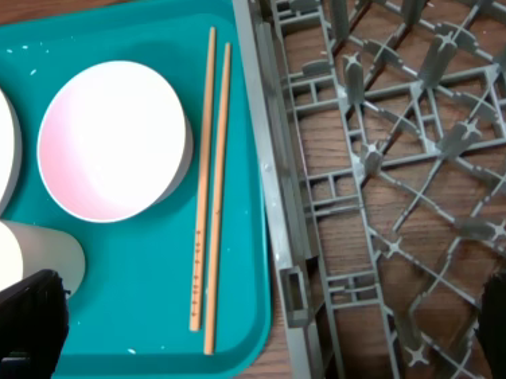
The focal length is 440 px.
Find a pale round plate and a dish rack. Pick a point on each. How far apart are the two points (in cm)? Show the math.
Pale round plate: pixel (116, 145), depth ~ 35.9 cm
Dish rack: pixel (471, 27), depth ~ 32.9 cm
Difference in the image plane ~ 29.3 cm
Depth difference = 35.9 - 32.9 = 3.0 cm
Distance = sqrt(difference in the image plane**2 + depth difference**2) = sqrt(29.3**2 + 3.0**2) = 29.5 cm
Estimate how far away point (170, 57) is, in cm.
37.8
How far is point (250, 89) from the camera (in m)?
0.25
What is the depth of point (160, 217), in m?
0.35
